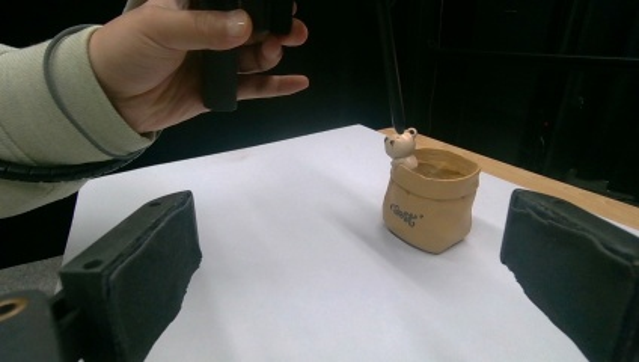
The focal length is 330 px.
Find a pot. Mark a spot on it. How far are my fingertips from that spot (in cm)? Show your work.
Where the fingertips would meet: at (344, 206), depth ≈ 11.2 cm
Pot: at (430, 198), depth ≈ 27.9 cm
Forward = object depth - fingertip depth = 27.9 - 11.2 = 16.7 cm
Right of the fingertips ≈ 8.7 cm
Down from the fingertips ≈ 0.6 cm
Total distance = √(forward² + right² + down²) = √(16.7² + 8.7² + 0.6²) = 18.8 cm
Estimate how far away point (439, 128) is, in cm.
155.4
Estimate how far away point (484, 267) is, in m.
0.281
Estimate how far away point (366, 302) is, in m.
0.250
